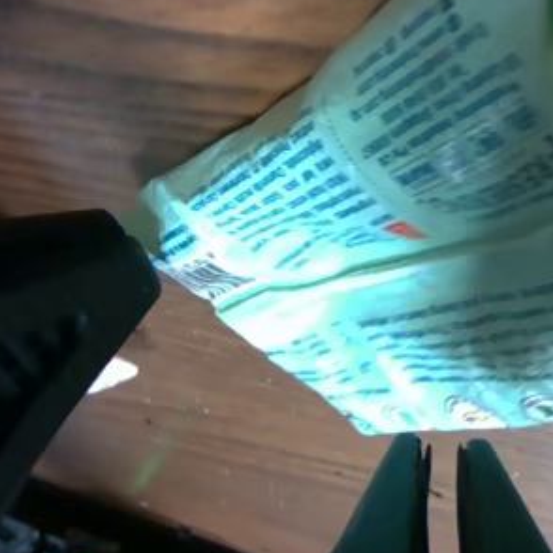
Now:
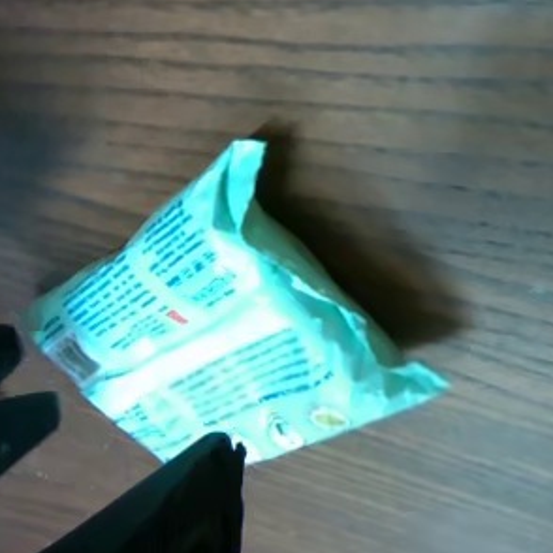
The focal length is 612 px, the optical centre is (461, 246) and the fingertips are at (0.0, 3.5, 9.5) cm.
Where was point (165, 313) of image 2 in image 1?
[385, 225]
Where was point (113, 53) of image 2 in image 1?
out of view
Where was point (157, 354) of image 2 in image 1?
[346, 272]
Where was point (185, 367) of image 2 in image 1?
[395, 302]
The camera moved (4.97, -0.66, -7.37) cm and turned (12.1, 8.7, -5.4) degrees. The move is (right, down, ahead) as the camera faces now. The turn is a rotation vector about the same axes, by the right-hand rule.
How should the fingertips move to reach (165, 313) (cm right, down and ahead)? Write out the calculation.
Match in image 1: (385, 225)
Lens distortion: small
With the camera's turn undone = (385, 225) rotated by (-12.1, -8.7, 5.4) degrees = (282, 345)
Shift in x = 282 − 165 = 117 px
Pixels from centre = 282 − 461 = -179 px
Depth = (focal length × move right − pixels from centre × move ahead) / shift = (612 × 4.97 − (-179) × (-7.37)) / 117 = (3041.64 − 1319.23) / 117 = 1722.41 / 117 = 14.7 cm
Right of the camera = (x − centre x) × depth / focal length = (165 − 461) × 14.7 / 612 = -7.1 cm
Down from the camera = (y − centre y) × depth / focal length = (313 − 246) × 14.7 / 612 = 1.6 cm
From the fingertips = (right, down, depth) − fingertips = (-7.1, 1.6, 14.7) − (0.0, 3.5, 9.5) = (-7.1, -1.9, 5.2) cm
Between the fingers? no
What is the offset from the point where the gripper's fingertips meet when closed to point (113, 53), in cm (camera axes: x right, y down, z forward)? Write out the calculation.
Match in image 1: out of view, so can't triangulate
Depth ≈ 14.9 cm
Right of the camera = (x − centre x) × depth / focal length = (113 − 461) × 14.9 / 612 = -8.5 cm
Down from the camera = (y − centre y) × depth / focal length = (53 − 246) × 14.9 / 612 = -4.7 cm
From the fingertips = (right, down, depth) − fingertips = (-8.5, -4.7, 14.9) − (0.0, 3.5, 9.5) = (-8.5, -8.2, 5.4) cm
Between the fingers? no
